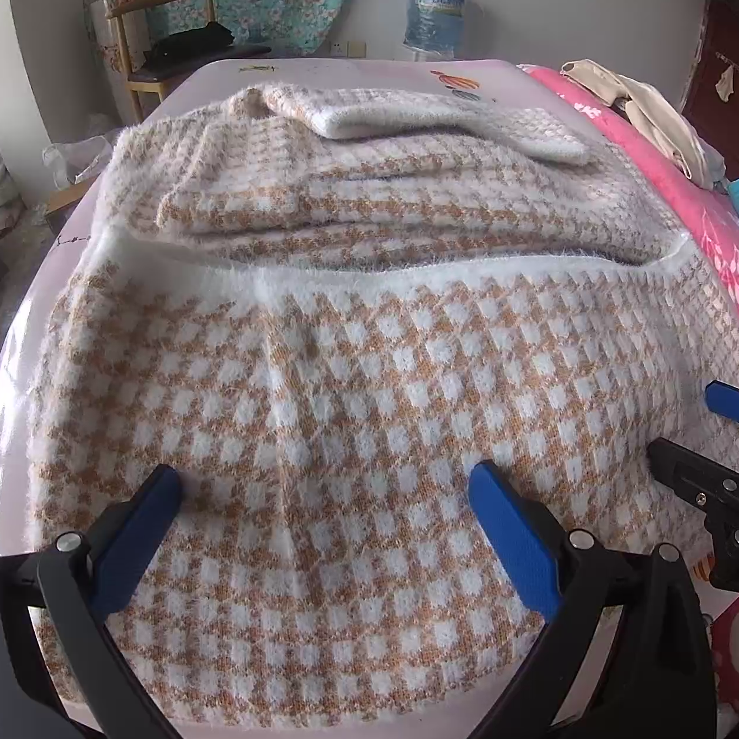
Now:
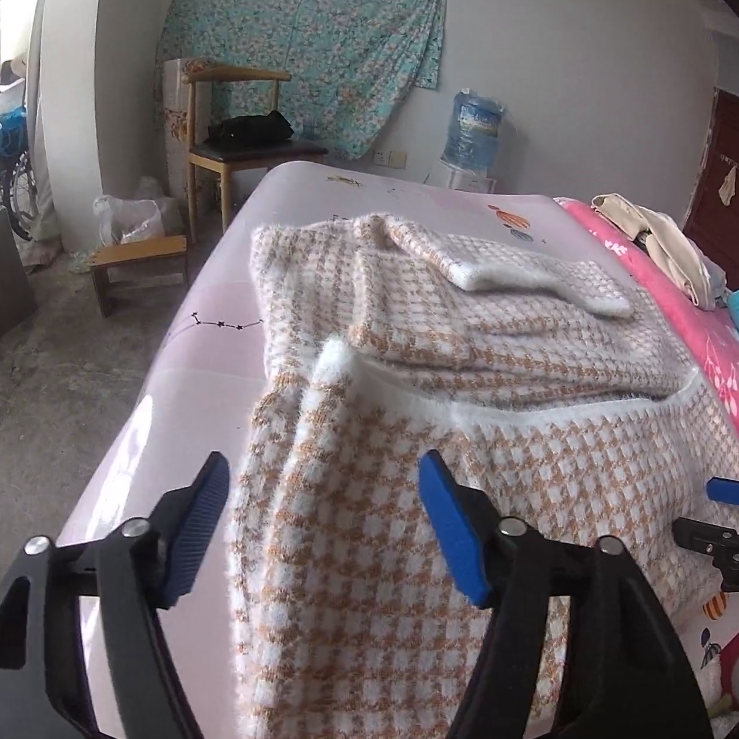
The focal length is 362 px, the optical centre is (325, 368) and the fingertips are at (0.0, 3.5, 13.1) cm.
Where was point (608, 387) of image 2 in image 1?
[544, 240]
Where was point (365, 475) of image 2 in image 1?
[139, 374]
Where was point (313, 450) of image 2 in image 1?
[69, 352]
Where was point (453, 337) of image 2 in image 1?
[275, 189]
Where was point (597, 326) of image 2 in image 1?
[529, 167]
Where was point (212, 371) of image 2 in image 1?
[58, 289]
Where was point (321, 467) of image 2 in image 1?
[75, 370]
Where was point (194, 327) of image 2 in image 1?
[56, 249]
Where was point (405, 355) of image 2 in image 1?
[215, 223]
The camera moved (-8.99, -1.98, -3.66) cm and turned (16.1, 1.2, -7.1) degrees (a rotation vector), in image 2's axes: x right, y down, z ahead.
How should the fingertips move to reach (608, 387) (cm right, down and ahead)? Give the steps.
Match in image 1: (544, 240)
Lens distortion: too large to triangulate
Estimated depth ≈ 19.2 cm
Right of the camera ≈ 19.4 cm
Down from the camera ≈ 1.3 cm
Offset = (right, down, depth) − fingertips = (19.4, 1.3, 19.2) − (0.0, 3.5, 13.1) = (19.4, -2.2, 6.1) cm
Between the fingers? no
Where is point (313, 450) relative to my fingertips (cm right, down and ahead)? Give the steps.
Match in image 1: (69, 352)
Lens distortion: too large to triangulate
Estimated depth ≈ 13.9 cm
Right of the camera = (x − centre x) × depth ÷ focal length = (313 − 325) × 13.9 ÷ 362 = -0.5 cm
Down from the camera = (y − centre y) × depth ÷ focal length = (450 − 368) × 13.9 ÷ 362 = 3.1 cm
Offset = (right, down, depth) − fingertips = (-0.5, 3.1, 13.9) − (0.0, 3.5, 13.1) = (-0.5, -0.4, 0.8) cm
Between the fingers? maybe
